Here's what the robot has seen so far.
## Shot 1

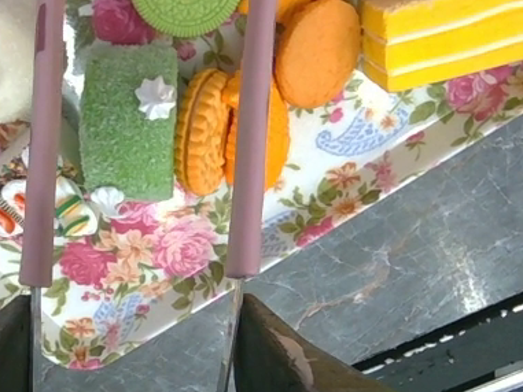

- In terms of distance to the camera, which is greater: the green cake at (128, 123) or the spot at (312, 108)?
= spot at (312, 108)
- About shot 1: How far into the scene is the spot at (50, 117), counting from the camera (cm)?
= 14.8
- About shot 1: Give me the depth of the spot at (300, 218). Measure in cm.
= 28.7
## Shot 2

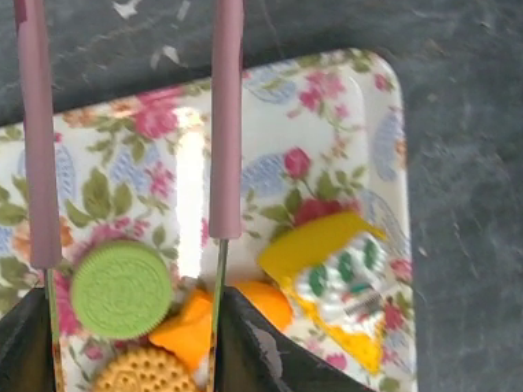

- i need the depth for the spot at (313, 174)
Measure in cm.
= 27.5
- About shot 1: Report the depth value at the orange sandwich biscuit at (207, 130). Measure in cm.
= 21.9
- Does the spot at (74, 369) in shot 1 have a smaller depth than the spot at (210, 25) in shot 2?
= No.
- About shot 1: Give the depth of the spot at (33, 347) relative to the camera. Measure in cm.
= 12.4
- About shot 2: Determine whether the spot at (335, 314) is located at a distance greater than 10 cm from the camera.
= Yes.
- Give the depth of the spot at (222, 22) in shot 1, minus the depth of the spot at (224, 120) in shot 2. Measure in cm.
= 11.3
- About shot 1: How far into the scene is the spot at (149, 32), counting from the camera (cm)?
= 23.5
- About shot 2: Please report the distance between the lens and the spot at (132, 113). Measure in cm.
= 23.4
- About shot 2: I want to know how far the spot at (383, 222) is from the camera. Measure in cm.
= 28.8
